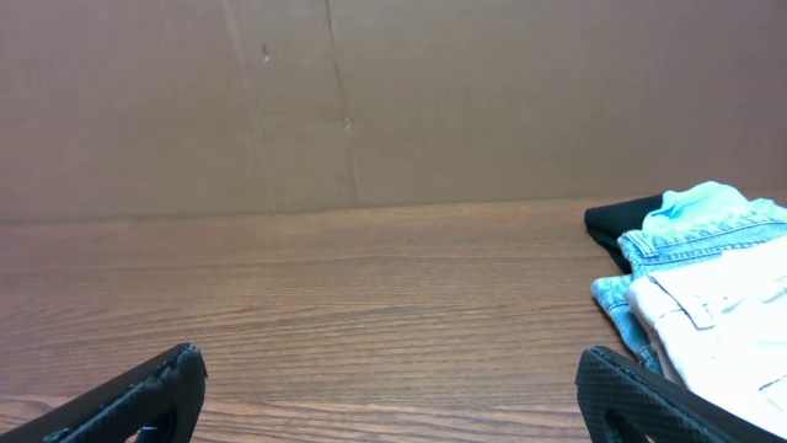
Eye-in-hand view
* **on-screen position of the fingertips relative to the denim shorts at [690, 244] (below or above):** below
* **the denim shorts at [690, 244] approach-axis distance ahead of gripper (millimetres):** 252
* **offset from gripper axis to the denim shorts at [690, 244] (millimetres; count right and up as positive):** (275, -100)
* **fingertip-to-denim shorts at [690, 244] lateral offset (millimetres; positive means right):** 275
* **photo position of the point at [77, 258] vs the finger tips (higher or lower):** higher
